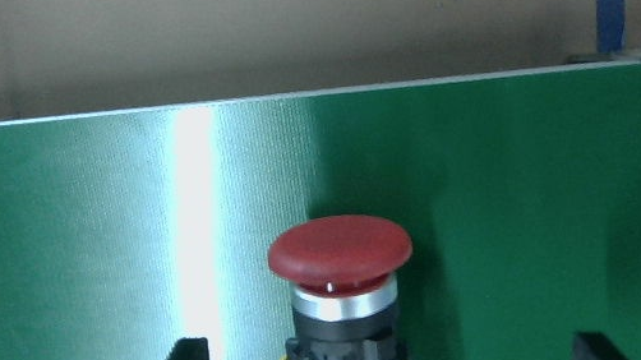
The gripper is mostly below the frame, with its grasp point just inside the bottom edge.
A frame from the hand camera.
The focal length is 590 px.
1. Depth reading at the button near (342, 300)? No need to be exact. Reply in plain English.
Looks like 16 cm.
2. left shift needed to align gripper with the button near (342, 300)?
yes
